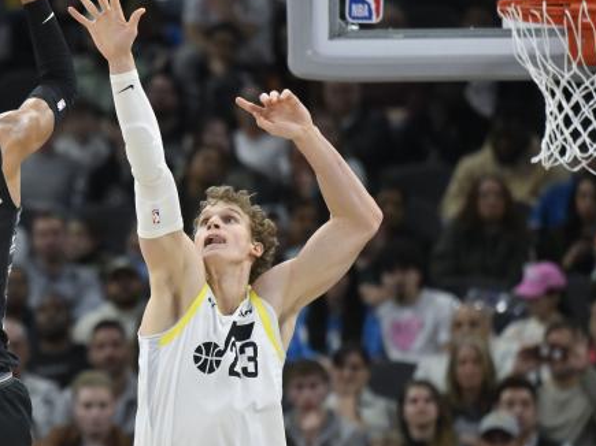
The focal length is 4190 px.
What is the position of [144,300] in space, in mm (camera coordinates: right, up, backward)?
(-1015, -512, -27725)

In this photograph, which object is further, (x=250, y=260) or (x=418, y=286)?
(x=418, y=286)

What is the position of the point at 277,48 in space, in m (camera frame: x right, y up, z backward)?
(-0.16, 1.32, -31.75)

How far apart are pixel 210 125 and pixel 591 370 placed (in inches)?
249

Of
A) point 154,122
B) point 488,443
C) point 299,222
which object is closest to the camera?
point 154,122

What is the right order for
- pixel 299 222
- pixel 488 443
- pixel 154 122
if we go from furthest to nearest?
pixel 299 222 > pixel 488 443 > pixel 154 122

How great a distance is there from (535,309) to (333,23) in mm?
8881

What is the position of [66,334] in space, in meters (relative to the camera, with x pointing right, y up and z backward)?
(-1.50, -0.73, -27.21)

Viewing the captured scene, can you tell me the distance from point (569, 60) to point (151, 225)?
10.3ft

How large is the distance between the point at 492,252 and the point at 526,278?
1.23 m

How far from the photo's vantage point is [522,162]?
28.4 metres

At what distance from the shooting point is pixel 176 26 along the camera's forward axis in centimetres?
3317

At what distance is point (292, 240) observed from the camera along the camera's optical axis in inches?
1095

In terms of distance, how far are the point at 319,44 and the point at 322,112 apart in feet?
45.0

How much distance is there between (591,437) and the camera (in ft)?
79.6

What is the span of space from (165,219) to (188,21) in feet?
60.3

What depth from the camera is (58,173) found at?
102ft

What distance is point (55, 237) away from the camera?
1124 inches

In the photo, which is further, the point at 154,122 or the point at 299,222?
the point at 299,222

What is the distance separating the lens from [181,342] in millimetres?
14491

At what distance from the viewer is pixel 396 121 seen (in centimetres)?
3069

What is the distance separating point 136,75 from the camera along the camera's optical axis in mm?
14447

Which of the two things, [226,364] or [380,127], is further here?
[380,127]
